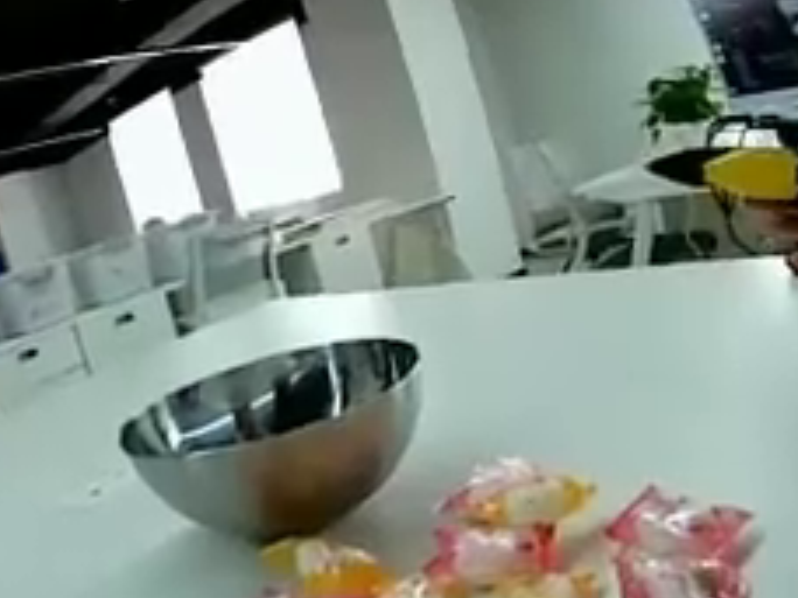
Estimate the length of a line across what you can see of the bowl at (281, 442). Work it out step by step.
Real size ≈ 15.7 cm
Edge pixels: (155, 489), (417, 402)
Size in pixels = √((417 − 155)² + (489 − 402)²) = 276 px
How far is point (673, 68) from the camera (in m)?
4.10
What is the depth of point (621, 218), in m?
2.58
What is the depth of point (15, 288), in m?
2.49
